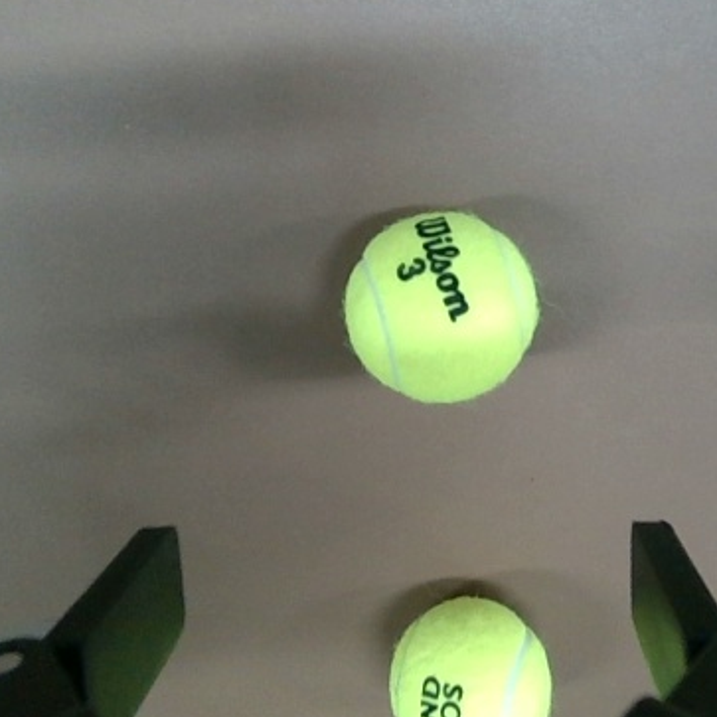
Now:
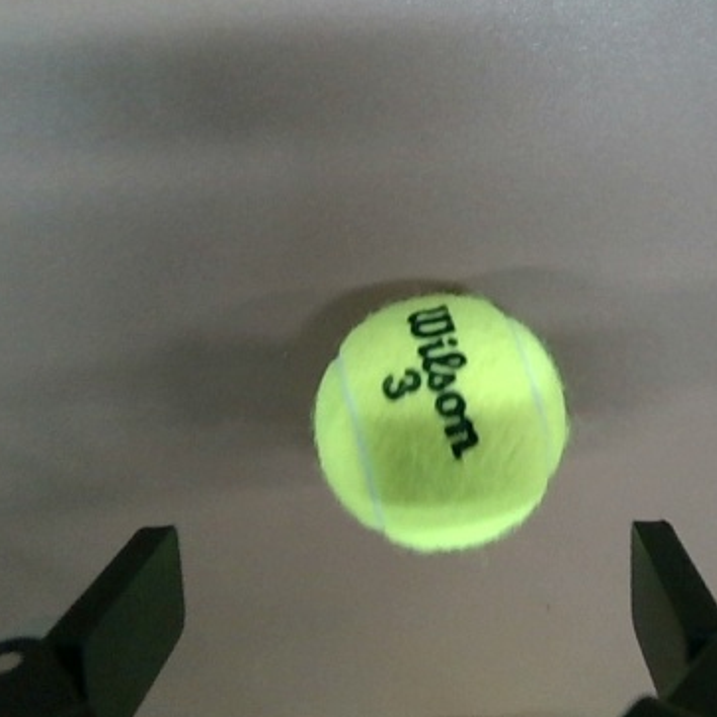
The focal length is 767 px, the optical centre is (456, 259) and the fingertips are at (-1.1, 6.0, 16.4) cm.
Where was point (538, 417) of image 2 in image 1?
[514, 296]
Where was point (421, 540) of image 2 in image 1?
[426, 391]
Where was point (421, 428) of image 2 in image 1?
[426, 299]
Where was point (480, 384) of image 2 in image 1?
[470, 268]
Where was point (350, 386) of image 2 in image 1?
[372, 274]
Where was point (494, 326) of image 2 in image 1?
[481, 231]
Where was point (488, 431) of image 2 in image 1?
[476, 302]
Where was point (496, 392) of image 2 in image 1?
[482, 274]
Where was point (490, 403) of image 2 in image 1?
[477, 282]
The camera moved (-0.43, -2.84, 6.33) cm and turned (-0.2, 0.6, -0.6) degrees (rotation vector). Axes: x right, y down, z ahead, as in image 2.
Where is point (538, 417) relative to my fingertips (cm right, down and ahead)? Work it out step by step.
Same point in image 1: (514, 296)
Lens distortion: small
With the camera's turn undone = (514, 296) rotated by (0.2, -0.6, 0.6) degrees = (506, 294)
Disparity in y = 294 − 417 = -123 px
Pixels from centre = 294 − 259 = 35 px
Depth = (focal length × move down − pixels from centre × move ahead) ÷ disparity = (767 × (-2.84) − 35 × 6.33) ÷ (-123) = (-2178.28 − 221.55) ÷ (-123) = -2399.83 ÷ (-123) = 19.5 cm
Right of the camera = (x − centre x) × depth ÷ focal length = (538 − 456) × 19.5 ÷ 767 = 2.1 cm
Down from the camera = (y − centre y) × depth ÷ focal length = (417 − 259) × 19.5 ÷ 767 = 4.0 cm
Offset = (right, down, depth) − fingertips = (2.1, 4.0, 19.5) − (-1.1, 6.0, 16.4) = (3.2, -2.0, 3.1) cm
Is that point where the fingertips would close? no
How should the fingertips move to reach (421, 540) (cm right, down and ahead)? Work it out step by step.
Same point in image 1: (426, 391)
Lens distortion: small
With the camera's turn undone = (426, 391) rotated by (0.2, -0.6, 0.6) degrees = (417, 388)
Disparity in y = 388 − 540 = -152 px
Pixels from centre = 388 − 259 = 129 px
Depth = (focal length × move down − pixels from centre × move ahead) ÷ disparity = (767 × (-2.84) − 129 × 6.33) ÷ (-152) = (-2178.28 − 816.57) ÷ (-152) = -2994.85 ÷ (-152) = 19.7 cm
Right of the camera = (x − centre x) × depth ÷ focal length = (421 − 456) × 19.7 ÷ 767 = -0.9 cm
Down from the camera = (y − centre y) × depth ÷ focal length = (540 − 259) × 19.7 ÷ 767 = 7.2 cm
Offset = (right, down, depth) − fingertips = (-0.9, 7.2, 19.7) − (-1.1, 6.0, 16.4) = (0.2, 1.2, 3.3) cm
Is that point where the fingertips would close? no
